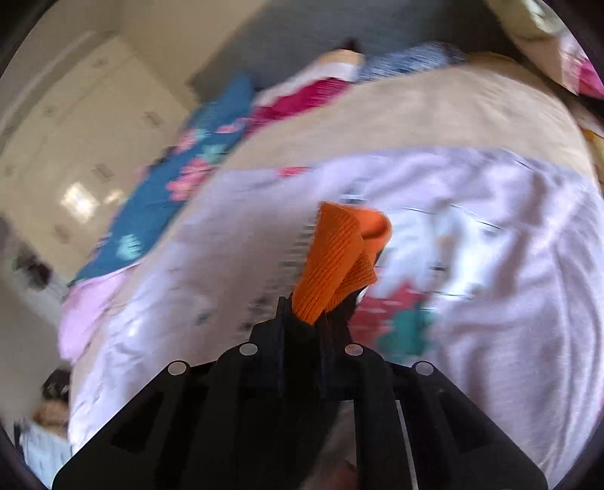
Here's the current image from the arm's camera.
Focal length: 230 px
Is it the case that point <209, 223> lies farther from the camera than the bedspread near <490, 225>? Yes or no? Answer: Yes
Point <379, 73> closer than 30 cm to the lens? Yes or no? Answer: No
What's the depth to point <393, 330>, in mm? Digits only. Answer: 147
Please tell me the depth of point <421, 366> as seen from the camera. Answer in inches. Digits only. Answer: 2.5
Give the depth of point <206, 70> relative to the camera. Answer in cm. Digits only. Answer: 127.5
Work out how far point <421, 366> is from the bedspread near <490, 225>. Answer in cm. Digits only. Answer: 13.6
